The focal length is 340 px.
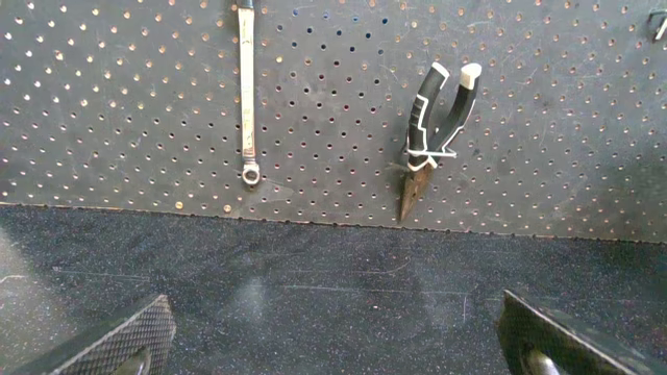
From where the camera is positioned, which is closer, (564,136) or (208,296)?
(208,296)

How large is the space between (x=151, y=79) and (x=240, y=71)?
0.084 meters

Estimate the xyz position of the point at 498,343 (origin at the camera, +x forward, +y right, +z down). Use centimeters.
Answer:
(26.5, 13.6, 12.3)

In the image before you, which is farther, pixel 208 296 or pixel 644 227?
pixel 644 227

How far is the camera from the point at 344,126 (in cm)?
33.4

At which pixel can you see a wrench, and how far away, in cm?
(247, 95), 31.5 cm

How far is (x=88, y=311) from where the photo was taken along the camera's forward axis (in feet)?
0.855

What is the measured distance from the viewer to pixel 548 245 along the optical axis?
0.377 metres

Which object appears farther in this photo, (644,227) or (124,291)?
(644,227)

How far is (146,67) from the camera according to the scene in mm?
309

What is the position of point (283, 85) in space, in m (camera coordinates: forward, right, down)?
(0.316, -0.040, -0.096)

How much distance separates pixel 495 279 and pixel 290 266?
0.652 ft

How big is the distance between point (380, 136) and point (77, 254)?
30.8cm

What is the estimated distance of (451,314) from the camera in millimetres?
286

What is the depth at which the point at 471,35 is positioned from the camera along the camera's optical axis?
0.299 metres

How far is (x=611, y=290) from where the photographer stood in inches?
12.77

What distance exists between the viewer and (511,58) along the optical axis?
12.10 inches

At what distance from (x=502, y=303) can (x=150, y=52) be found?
38.9 centimetres
